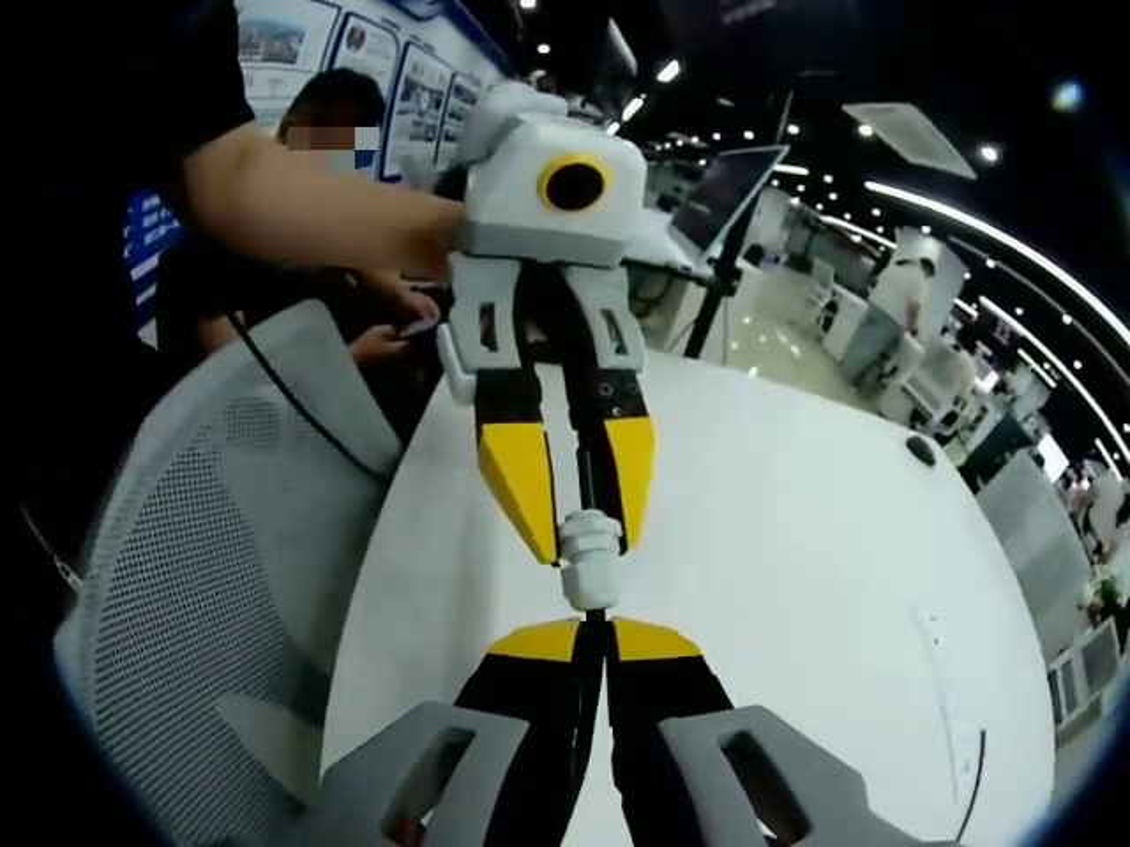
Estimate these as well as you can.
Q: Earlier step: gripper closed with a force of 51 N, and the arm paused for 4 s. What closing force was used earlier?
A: The gripper closed with a force of 51 N.
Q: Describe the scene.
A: Two grippers with yellow and black fingers face each other over a white table, with a small pale ribbed fitting and a black cable between them. A mesh chair and a seated person holding a phone are on the left, and someone's arm reaches to the upper gripper. Behind is a large room with a dark ceiling, bright lights, screens and other people.
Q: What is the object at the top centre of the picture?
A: It is a white and grey robotic gripper with a round, yellow-ringed black opening and yellow-tipped fingers.
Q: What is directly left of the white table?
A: A grey mesh-backed chair.
Q: What would you say the width of the gland at (592, 539) is?
A: 0.7 inches
